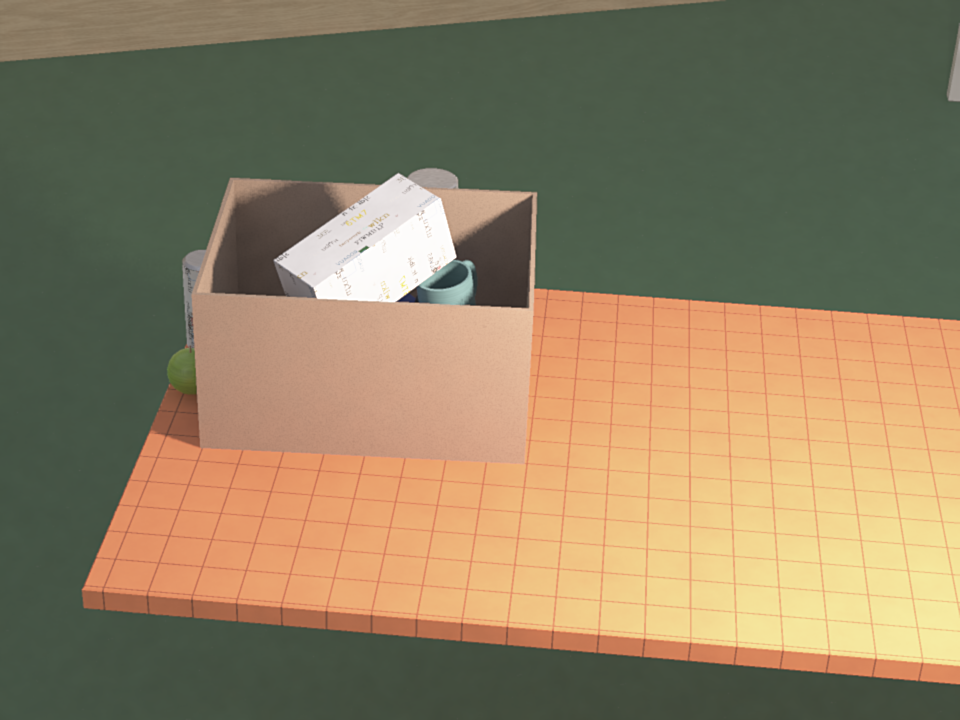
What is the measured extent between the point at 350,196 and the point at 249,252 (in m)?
0.16

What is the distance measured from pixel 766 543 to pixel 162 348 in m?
1.94

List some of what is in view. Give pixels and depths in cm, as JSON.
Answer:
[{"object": "box", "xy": [371, 247], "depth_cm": 222.0}]

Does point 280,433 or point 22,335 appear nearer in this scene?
point 280,433

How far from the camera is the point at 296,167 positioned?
179.09 inches

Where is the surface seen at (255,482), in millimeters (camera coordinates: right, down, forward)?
(-270, 147, 2247)

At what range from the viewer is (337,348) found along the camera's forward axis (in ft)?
7.27

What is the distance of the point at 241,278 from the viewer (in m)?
2.51

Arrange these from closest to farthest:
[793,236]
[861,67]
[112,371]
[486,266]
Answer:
[486,266] < [112,371] < [793,236] < [861,67]

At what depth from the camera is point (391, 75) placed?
16.494 feet

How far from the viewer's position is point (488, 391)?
224.1cm

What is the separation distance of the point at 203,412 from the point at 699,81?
305.2 centimetres

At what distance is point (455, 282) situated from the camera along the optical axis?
236.0 cm

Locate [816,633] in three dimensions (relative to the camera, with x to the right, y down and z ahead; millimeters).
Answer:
(369, 300, 2048)

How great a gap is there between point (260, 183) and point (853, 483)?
2.781 feet

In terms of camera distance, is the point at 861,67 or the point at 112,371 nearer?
the point at 112,371

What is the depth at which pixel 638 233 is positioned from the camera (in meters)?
4.33

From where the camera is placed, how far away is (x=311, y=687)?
9.846 ft
